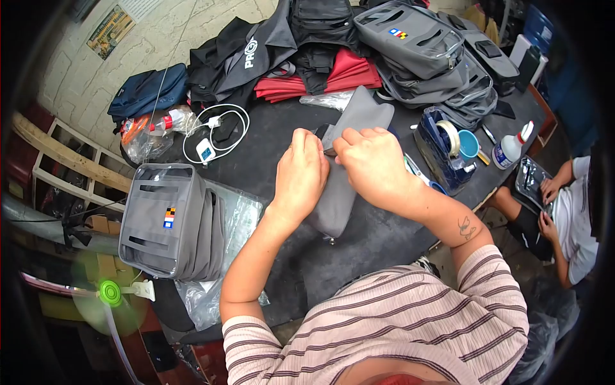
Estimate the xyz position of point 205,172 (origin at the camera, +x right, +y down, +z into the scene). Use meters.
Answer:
(-0.354, -0.069, 0.652)

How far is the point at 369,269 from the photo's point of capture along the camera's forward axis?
0.426 m

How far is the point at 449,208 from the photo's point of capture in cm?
21.3

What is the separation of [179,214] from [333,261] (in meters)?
0.374

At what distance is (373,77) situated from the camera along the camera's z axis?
1.574 ft

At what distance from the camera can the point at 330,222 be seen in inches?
11.43

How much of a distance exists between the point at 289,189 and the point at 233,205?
0.359 metres

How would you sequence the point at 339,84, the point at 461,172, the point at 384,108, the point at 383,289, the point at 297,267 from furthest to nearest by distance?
1. the point at 339,84
2. the point at 297,267
3. the point at 461,172
4. the point at 384,108
5. the point at 383,289

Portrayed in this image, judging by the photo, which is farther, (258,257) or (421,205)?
(258,257)

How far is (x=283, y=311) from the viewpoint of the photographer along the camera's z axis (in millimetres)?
440

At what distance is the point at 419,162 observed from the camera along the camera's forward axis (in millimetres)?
463

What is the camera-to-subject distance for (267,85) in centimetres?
56.4

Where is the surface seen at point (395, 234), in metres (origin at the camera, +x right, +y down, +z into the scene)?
(0.221, 0.105, 0.434)

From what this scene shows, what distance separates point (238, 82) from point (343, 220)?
1.892 ft

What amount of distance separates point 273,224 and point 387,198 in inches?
5.92

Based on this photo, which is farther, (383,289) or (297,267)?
(297,267)

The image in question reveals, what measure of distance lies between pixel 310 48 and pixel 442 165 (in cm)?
50.3

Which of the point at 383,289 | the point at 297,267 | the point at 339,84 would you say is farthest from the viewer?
the point at 339,84

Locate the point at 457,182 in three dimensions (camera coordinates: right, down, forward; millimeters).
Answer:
(359, -21, 357)

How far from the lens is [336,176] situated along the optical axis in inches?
11.45

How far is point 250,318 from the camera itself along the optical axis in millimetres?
252

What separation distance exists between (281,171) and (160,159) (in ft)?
2.748
